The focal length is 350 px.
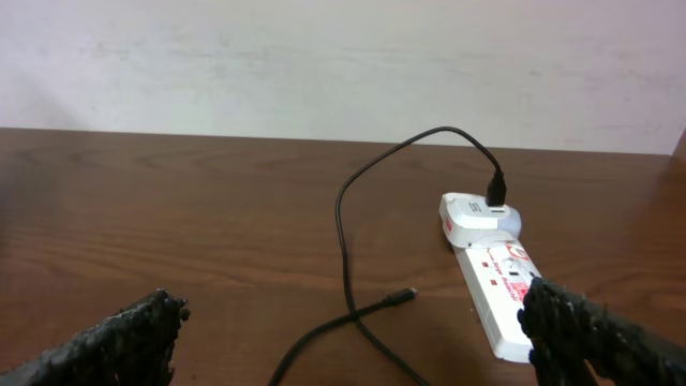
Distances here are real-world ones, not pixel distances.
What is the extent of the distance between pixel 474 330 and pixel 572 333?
230mm

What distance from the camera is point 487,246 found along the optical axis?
1.078 feet

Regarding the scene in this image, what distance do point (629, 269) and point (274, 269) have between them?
356mm

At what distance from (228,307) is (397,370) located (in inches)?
5.81

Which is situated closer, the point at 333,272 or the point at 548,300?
the point at 548,300

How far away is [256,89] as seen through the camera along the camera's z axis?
1.884 ft

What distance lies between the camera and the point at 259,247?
0.366m

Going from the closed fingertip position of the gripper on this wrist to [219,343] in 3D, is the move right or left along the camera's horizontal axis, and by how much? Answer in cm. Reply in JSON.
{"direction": "left", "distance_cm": 9.3}

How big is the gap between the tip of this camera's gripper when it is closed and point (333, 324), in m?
0.201

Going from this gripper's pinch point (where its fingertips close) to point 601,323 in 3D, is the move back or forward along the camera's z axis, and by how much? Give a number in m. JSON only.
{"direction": "back", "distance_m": 0.025}

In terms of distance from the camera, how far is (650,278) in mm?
337

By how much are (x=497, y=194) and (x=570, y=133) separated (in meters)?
0.372

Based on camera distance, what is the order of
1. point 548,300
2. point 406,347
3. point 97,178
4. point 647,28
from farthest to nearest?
point 647,28 → point 97,178 → point 406,347 → point 548,300

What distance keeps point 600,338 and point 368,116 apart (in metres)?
0.546

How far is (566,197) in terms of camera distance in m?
0.463

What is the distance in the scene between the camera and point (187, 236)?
0.377 m

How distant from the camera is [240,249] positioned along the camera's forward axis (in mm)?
362

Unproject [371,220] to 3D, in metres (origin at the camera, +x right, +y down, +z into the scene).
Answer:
(0.037, 0.034, 0.409)

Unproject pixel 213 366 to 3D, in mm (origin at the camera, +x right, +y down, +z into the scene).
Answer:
(-92, 127, 252)

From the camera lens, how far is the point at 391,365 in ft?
0.835

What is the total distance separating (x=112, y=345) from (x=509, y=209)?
340 mm

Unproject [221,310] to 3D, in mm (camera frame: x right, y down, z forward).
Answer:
(-100, 101, 294)

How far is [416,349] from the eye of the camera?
26.6 centimetres

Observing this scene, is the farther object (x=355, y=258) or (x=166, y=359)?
(x=355, y=258)

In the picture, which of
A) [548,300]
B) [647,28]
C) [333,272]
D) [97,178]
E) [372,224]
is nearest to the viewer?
[548,300]

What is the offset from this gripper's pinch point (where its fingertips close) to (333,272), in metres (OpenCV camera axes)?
(-0.005, 0.044, 0.240)

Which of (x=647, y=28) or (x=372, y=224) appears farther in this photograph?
(x=647, y=28)
